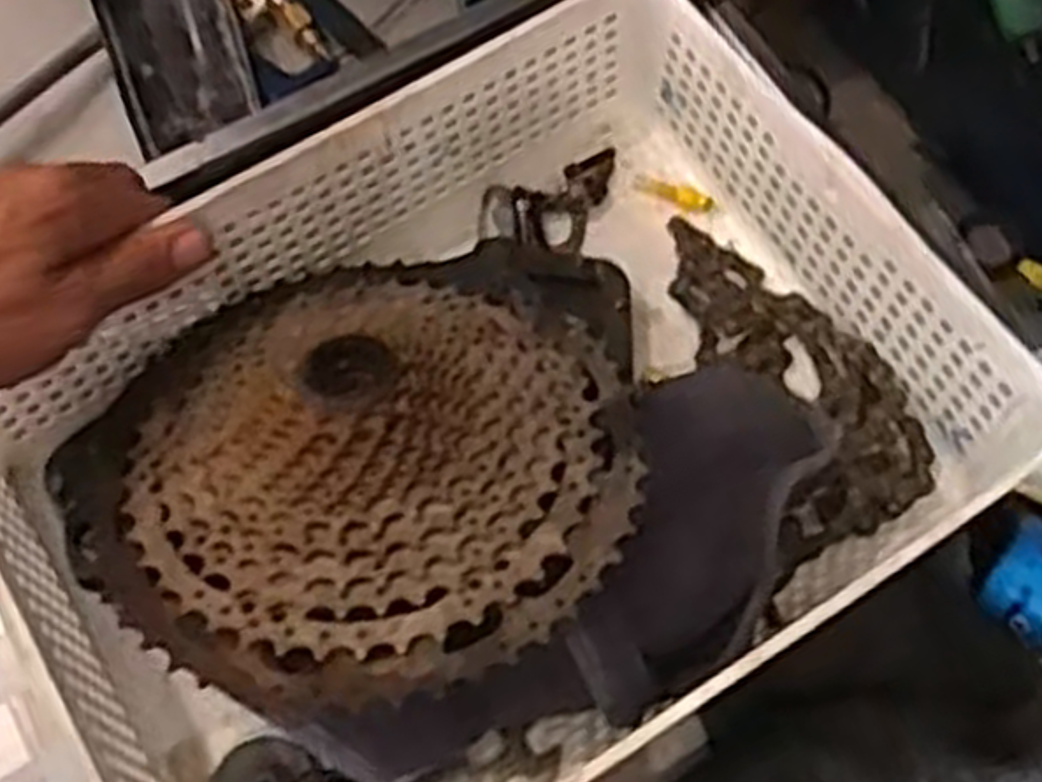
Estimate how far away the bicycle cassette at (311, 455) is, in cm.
47.4
